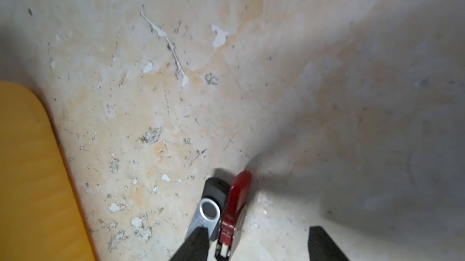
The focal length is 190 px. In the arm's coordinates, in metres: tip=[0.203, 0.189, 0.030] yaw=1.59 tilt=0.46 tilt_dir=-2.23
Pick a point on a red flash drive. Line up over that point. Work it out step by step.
Red flash drive: at (234, 215)
Spot straight below the gripper: (263, 211)
Offset right in the picture ≈ -0.013 m
Offset up in the picture ≈ 0.004 m
Picture right, in the arm's axes = (cos(yaw), sin(yaw)) = (cos(1.59), sin(1.59)) = (-0.019, 1.000)
Picture up, in the arm's axes = (-sin(yaw), cos(yaw)) = (-1.000, -0.019)
Move = offset right * picture right + offset up * picture up = -0.013 * (-0.019, 1.000) + 0.004 * (-1.000, -0.019) = (-0.004, -0.013) m
Target = tip + move = (0.203, 0.189) + (-0.004, -0.013) = (0.199, 0.176) m
Distance to move = sqrt((-0.004)^2 + (-0.013)^2) = 0.014 m
Already lined up (within 0.02 m)? 0.014 < 0.02, so yes
